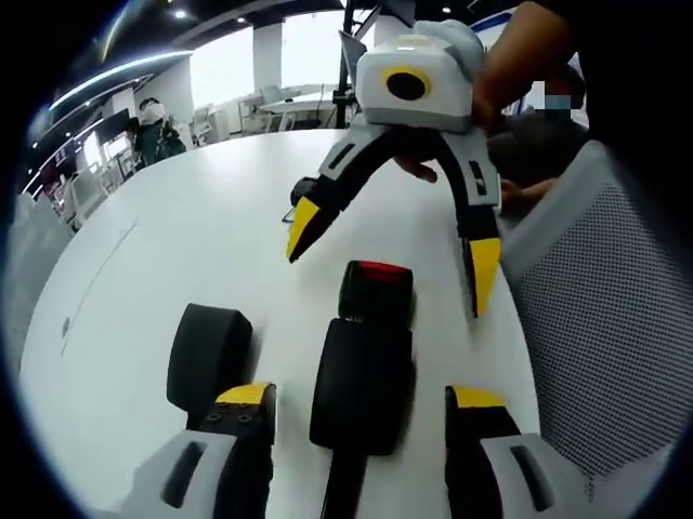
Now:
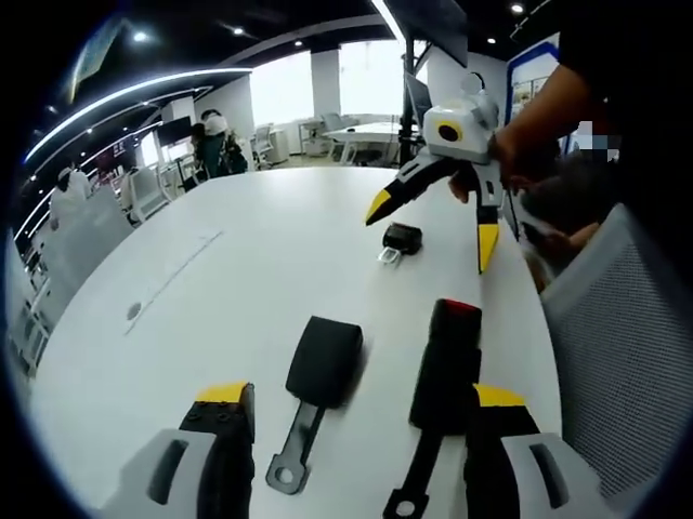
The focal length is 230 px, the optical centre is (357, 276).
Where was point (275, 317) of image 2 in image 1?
[170, 308]
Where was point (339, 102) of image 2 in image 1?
[280, 75]
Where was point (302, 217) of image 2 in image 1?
[213, 190]
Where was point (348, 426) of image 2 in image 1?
hidden
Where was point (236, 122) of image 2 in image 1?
[175, 108]
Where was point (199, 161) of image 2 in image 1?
[138, 153]
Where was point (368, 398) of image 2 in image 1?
hidden
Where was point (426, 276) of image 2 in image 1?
[342, 235]
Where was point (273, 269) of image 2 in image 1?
[174, 252]
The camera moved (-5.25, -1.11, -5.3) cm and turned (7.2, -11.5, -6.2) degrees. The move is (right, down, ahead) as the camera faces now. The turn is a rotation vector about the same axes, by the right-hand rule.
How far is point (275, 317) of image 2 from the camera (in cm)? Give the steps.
Match in image 1: (170, 308)
Lens distortion: too large to triangulate
Depth by eye ~ 24.4 cm
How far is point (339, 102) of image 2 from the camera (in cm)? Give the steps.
Match in image 1: (280, 75)
Lens distortion: too large to triangulate
Depth by eye ~ 351.7 cm
